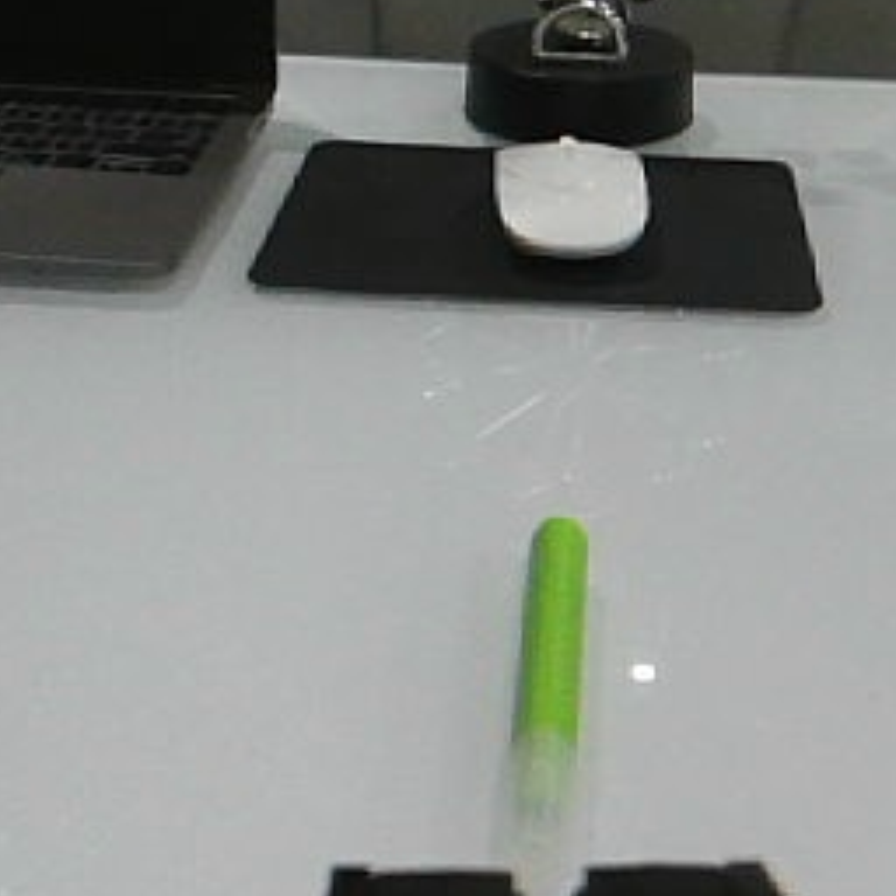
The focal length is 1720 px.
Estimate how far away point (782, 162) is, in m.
0.748
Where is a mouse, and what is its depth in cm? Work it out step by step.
Location: (575, 197)
Endpoints: (495, 197), (645, 197)
Span in pixels = 645 − 495 = 150 px
Real span ≈ 5.6 cm
Distance from the camera = focal length × real span / span in pixels = 1720 × 5.6 / 150 = 64.2 cm
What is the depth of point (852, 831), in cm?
37.6
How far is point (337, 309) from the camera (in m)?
0.606
